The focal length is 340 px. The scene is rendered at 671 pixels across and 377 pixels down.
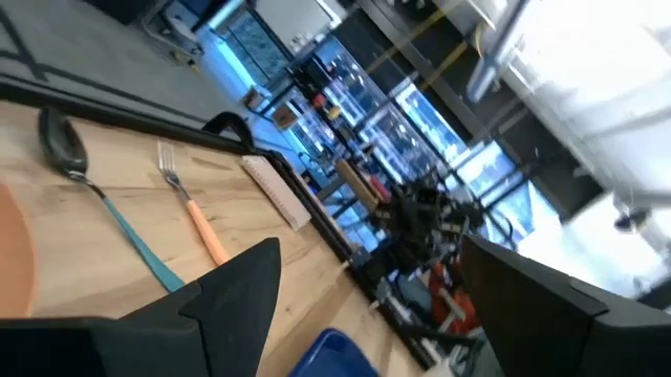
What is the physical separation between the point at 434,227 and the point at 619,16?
129.49 inches

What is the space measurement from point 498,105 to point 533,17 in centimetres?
153.0

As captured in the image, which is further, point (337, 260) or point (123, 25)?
point (123, 25)

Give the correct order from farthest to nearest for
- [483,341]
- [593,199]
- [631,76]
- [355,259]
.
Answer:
[593,199], [631,76], [355,259], [483,341]

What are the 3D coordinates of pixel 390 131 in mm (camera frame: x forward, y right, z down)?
(4648, 707, -834)

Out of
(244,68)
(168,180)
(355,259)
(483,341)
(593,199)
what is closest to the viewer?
(168,180)

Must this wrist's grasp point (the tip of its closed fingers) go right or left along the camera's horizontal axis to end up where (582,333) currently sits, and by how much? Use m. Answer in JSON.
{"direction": "right", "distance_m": 0.033}

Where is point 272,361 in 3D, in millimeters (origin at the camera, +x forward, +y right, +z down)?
(362, -72, 182)

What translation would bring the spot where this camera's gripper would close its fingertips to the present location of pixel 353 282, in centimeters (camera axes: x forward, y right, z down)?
(65.0, 2.4, 18.2)

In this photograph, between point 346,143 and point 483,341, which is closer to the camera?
point 483,341

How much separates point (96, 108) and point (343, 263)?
0.55 meters

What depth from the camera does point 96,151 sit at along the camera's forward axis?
0.36 meters

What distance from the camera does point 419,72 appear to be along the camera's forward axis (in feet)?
14.99

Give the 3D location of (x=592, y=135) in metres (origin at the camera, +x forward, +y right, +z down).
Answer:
(3.896, 2.945, -0.659)

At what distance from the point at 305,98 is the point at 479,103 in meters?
2.37

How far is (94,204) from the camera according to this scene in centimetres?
30.7

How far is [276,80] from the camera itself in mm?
4894

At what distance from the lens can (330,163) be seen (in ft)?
15.80

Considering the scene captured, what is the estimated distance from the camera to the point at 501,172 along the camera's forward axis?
4.39m

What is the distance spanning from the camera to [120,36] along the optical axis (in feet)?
9.66

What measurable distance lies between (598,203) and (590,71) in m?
1.72

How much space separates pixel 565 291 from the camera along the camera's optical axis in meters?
0.07

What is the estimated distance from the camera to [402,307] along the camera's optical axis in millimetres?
830

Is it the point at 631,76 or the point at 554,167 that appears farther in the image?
the point at 554,167

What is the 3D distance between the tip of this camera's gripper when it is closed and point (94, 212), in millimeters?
299

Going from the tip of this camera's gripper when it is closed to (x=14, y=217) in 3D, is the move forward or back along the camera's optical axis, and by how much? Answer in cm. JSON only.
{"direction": "forward", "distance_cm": 10.4}

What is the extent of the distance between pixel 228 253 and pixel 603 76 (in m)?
4.05
